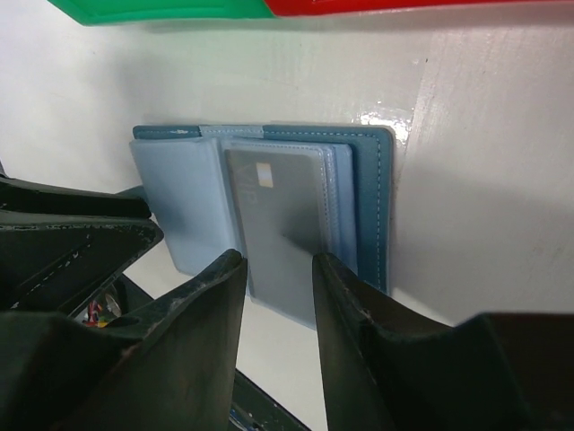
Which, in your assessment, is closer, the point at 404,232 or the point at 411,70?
the point at 411,70

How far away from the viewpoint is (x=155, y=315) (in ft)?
0.25

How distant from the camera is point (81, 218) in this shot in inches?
6.97

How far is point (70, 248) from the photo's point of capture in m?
0.17

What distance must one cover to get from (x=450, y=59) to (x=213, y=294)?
0.311 ft

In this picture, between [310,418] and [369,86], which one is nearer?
[369,86]

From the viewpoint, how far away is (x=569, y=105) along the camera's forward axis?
0.293 ft

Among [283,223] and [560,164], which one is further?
[283,223]

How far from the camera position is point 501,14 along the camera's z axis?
9.1 centimetres

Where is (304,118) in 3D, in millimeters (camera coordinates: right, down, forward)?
(8, -38, 143)

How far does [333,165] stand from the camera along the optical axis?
0.429 ft

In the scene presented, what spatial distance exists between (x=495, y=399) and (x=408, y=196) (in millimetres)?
103

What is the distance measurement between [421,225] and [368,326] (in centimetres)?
7.2

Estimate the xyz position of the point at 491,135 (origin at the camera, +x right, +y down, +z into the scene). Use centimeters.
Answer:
(6.1, -2.3, 10.3)

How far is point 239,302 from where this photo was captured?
13.0 centimetres

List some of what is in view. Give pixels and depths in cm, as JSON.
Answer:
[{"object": "grey card", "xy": [278, 206], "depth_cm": 15.5}]

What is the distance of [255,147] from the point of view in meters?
0.15

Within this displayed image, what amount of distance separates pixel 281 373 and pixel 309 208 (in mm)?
139
